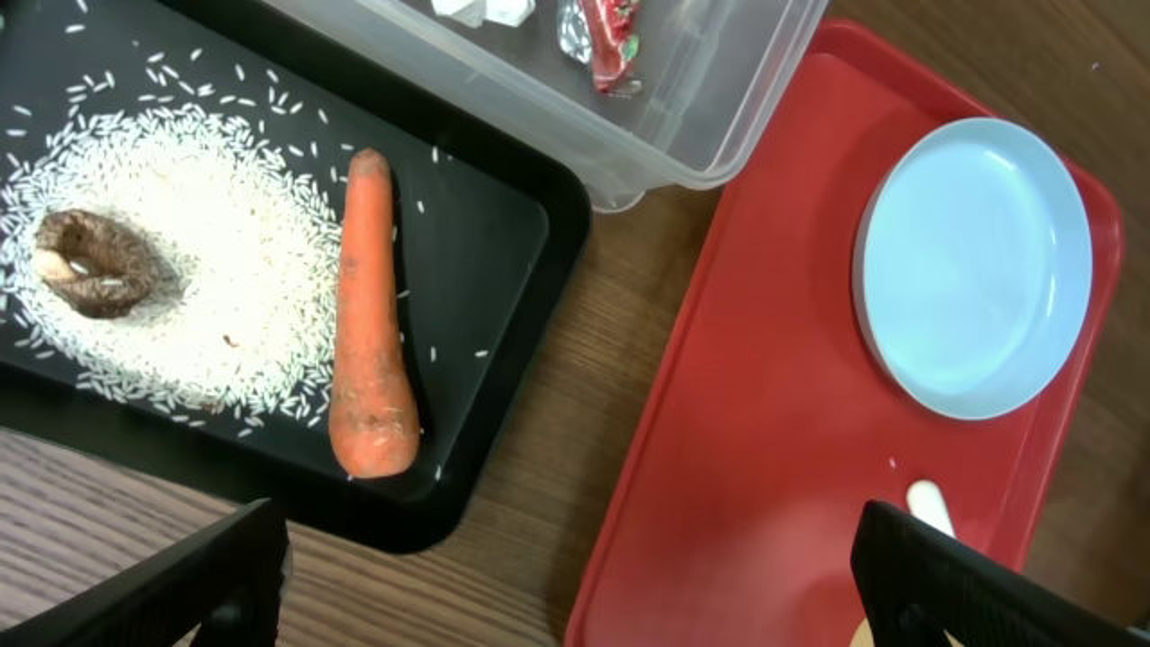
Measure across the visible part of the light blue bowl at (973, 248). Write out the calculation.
True size ≈ 18.1 cm
Edge pixels: (912, 394), (1040, 138)
Size in pixels = √((1040 − 912)² + (394 − 138)²) = 286 px
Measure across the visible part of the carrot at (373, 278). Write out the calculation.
True size ≈ 14.5 cm
Edge pixels: (373, 151), (373, 477)
Size in pixels = 477 − 151 = 326 px
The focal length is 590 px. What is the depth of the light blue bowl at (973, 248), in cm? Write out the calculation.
Depth = focal length × true size / size in pixels = 590 × 18.1 / 286 = 37.3 cm
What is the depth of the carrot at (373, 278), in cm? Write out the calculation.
Depth = focal length × true size / size in pixels = 590 × 14.5 / 326 = 26.2 cm
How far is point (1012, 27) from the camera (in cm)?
38.2
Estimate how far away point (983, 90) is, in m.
0.378
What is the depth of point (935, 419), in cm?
37.8
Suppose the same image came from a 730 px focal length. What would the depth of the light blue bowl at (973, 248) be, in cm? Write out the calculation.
Depth = focal length × true size / size in pixels = 730 × 18.1 / 286 = 46.2 cm
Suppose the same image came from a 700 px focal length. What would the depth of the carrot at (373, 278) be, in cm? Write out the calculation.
Depth = focal length × true size / size in pixels = 700 × 14.5 / 326 = 31.1 cm
